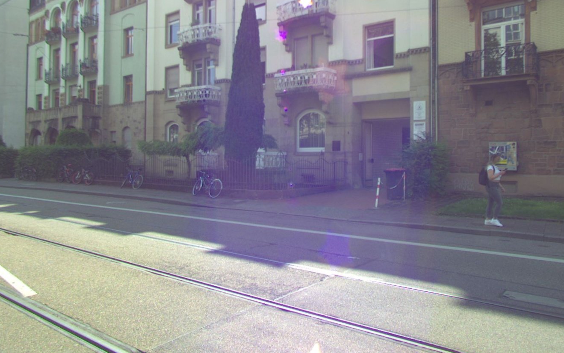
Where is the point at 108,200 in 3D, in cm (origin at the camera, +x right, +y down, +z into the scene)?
(-651, 88, 1613)

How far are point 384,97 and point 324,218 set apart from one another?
8.60 meters

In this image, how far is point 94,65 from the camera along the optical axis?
32579 millimetres

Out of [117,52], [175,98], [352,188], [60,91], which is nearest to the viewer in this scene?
[352,188]

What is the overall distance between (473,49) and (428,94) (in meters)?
2.31

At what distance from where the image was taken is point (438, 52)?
55.7ft

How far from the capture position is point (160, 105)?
28577 mm

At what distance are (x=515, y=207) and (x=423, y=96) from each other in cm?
704

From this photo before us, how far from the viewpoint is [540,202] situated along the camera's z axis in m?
12.7

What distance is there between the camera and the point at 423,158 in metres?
15.0

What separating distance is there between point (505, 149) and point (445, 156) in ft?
6.67

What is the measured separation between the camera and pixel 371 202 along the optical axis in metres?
14.3

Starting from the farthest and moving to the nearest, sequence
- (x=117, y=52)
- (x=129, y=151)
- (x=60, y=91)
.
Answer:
(x=60, y=91) > (x=117, y=52) > (x=129, y=151)

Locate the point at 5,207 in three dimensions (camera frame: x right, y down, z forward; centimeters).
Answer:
(-852, 92, 1331)

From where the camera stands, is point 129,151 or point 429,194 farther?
point 129,151

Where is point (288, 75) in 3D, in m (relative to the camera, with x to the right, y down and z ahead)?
(0.29, -4.61, 19.87)

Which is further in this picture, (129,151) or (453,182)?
(129,151)

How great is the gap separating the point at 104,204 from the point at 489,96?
47.6 feet

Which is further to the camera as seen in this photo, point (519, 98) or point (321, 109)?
point (321, 109)

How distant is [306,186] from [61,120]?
24.1m

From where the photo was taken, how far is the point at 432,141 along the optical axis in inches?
667

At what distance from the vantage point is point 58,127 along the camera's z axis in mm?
32990

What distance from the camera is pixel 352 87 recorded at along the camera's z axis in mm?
19161
